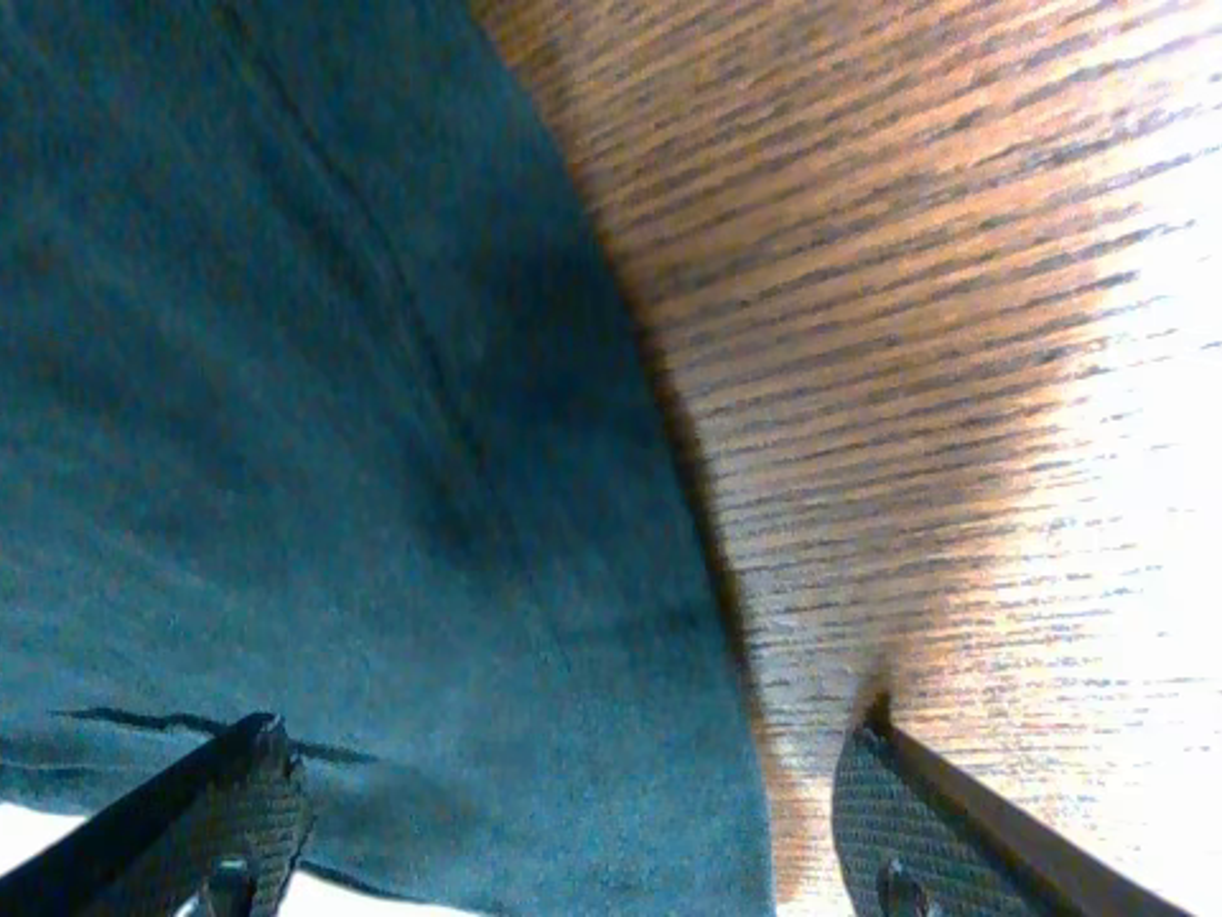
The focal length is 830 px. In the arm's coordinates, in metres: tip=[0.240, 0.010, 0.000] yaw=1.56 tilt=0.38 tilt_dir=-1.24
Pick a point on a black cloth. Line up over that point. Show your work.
Black cloth: at (212, 457)
Going straight down, the gripper lands at: (592, 697)
Error right in the picture ≈ -0.052 m
Error up in the picture ≈ 0.024 m
Picture right, in the arm's axes = (cos(yaw), sin(yaw)) = (cos(1.56), sin(1.56)) = (0.011, 1.000)
Picture up, in the arm's axes = (-sin(yaw), cos(yaw)) = (-1.000, 0.011)
Move = error right × picture right + error up × picture up = -0.052 × (0.011, 1.000) + 0.024 × (-1.000, 0.011) = (-0.025, -0.052) m
New position = tip + move = (0.240, 0.010) + (-0.025, -0.052) = (0.215, -0.042) m
Length of the move = √((-0.025)² + (-0.052)²) = 0.058 m
Lined up already (within 0.02 m)? 0.058 ≥ 0.02, so no
